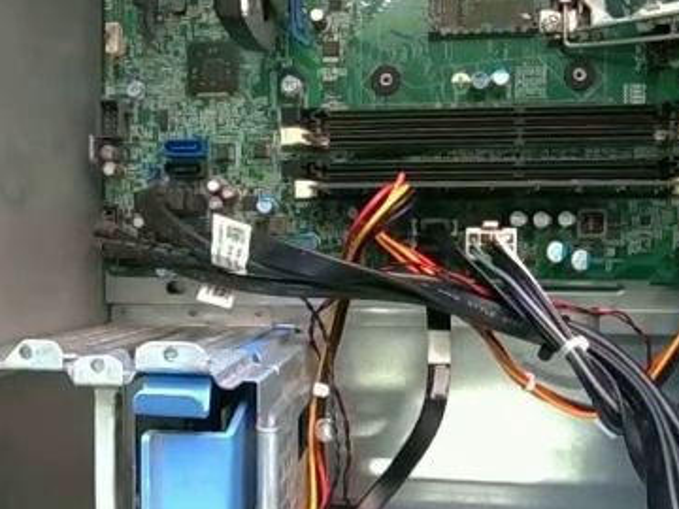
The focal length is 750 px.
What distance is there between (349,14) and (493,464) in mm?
197

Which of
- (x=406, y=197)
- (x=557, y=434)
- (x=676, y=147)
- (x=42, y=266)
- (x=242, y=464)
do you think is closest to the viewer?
(x=242, y=464)

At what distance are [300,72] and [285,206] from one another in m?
0.055

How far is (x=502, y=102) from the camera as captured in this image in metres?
0.302

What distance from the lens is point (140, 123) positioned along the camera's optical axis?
0.315 metres

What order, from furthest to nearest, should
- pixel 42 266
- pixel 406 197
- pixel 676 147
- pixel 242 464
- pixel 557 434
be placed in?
pixel 557 434 > pixel 676 147 > pixel 42 266 > pixel 406 197 > pixel 242 464

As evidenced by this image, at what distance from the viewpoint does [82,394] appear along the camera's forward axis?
11.97 inches

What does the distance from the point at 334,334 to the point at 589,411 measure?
4.25 inches

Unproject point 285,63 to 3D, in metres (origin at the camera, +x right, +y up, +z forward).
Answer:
(-0.022, 0.078, 0.310)

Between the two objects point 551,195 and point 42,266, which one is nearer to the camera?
point 42,266

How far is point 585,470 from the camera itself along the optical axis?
0.315 metres

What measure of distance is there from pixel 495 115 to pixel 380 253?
0.077 meters

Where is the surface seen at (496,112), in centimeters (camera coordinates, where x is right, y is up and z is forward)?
(6.1, 5.5, 29.8)

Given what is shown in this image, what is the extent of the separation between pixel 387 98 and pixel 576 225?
89 millimetres

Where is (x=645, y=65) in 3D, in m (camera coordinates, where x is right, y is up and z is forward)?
(0.117, 0.072, 0.296)

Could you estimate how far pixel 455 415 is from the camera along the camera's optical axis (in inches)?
12.59

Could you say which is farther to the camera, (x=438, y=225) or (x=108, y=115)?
(x=108, y=115)

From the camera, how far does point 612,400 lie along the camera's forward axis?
0.757 feet

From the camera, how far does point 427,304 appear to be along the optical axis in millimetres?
246

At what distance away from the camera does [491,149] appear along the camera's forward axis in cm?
29.9

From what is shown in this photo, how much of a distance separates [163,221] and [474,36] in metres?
0.144

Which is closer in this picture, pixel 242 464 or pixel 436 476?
pixel 242 464

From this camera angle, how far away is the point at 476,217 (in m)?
0.298
